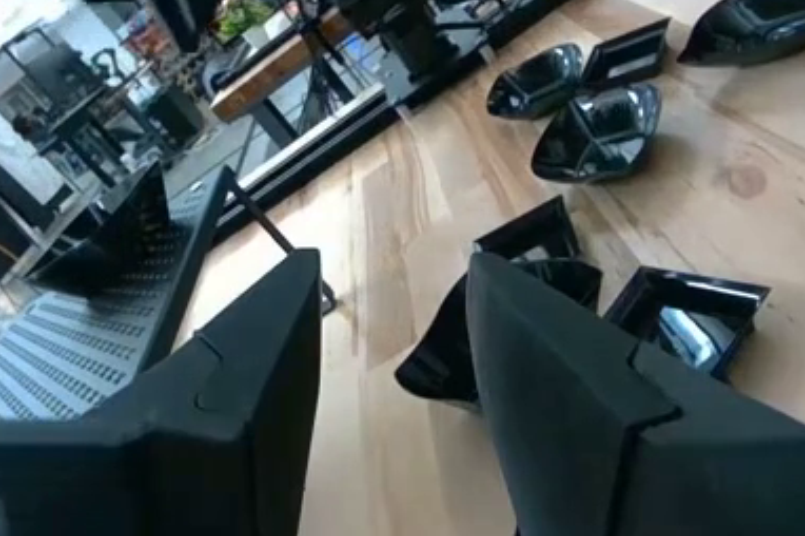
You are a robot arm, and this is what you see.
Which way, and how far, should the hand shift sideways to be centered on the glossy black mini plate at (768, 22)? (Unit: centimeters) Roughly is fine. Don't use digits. Right twenty-four centimetres
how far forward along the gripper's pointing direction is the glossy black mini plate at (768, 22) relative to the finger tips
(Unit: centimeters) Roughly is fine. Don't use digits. Thirty-one centimetres
